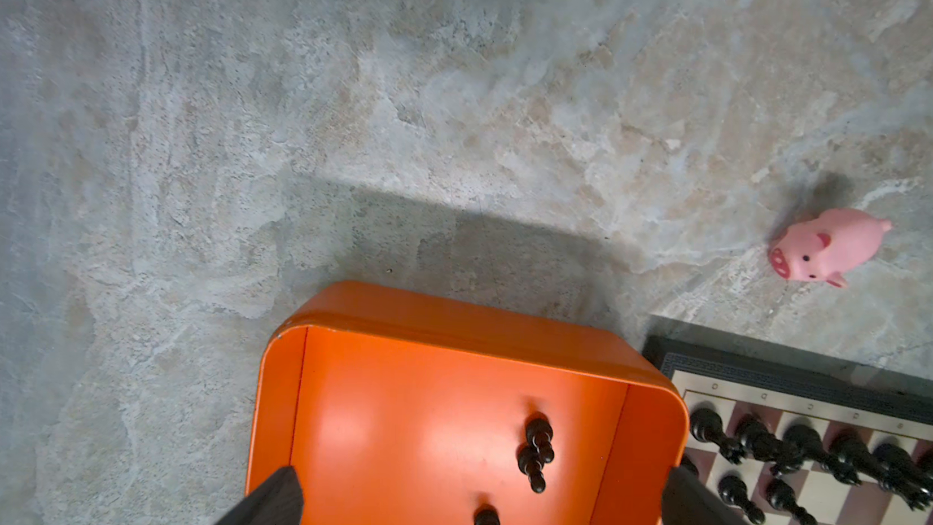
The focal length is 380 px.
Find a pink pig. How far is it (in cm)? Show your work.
Location: (828, 244)
Edges: (824, 279), (835, 208)
Apparent size = √((835 - 824)² + (279 - 208)²) = 72 px
Physical size ≈ 3.6 cm
Distance from the camera = focal length × physical size / apparent size = 380 × 3.6 / 72 = 19.0 cm
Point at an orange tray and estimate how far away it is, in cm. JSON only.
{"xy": [403, 383], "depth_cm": 21.2}
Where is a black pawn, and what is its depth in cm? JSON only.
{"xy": [779, 495], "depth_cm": 22.5}
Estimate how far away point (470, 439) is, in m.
0.221
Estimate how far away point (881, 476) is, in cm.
20.4
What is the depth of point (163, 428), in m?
0.210
